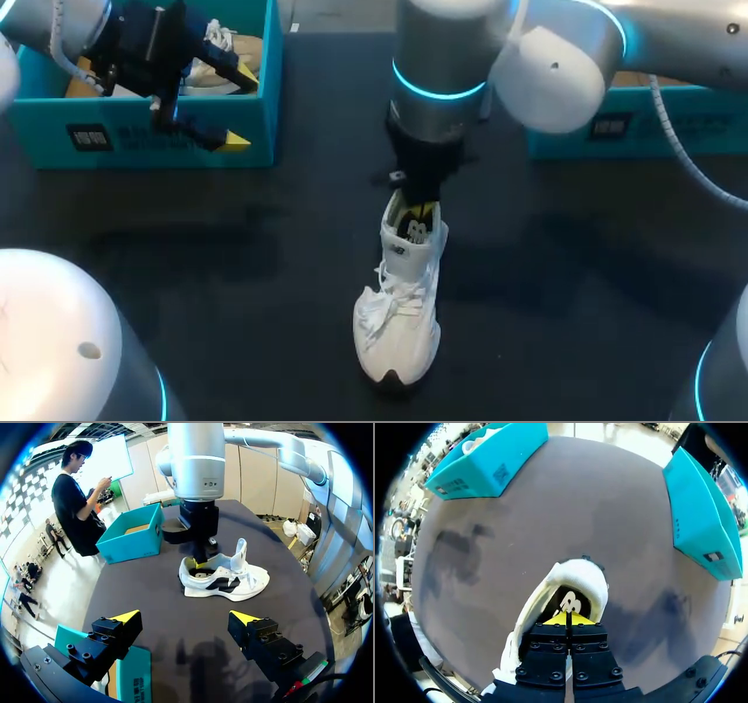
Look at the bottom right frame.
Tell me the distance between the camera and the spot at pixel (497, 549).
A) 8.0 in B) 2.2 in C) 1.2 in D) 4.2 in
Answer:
A
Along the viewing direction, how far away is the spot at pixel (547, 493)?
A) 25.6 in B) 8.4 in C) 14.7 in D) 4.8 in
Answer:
B
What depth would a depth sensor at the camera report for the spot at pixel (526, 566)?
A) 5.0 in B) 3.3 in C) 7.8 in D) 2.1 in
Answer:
C
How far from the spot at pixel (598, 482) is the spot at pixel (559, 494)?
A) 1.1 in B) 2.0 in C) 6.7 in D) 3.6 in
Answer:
D
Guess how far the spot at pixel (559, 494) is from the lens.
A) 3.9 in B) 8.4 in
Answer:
B
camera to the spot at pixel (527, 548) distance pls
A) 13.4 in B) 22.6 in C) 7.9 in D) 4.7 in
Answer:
C
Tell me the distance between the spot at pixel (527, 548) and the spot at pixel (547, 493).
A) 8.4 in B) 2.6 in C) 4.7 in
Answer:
C
